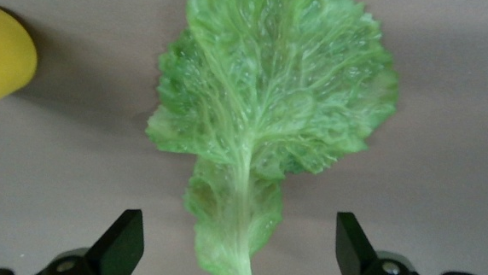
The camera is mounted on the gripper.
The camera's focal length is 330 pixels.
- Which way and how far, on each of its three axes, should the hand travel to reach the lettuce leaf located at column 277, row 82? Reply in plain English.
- I'd say 0.017 metres right, 0.068 metres up and 0.001 metres back.
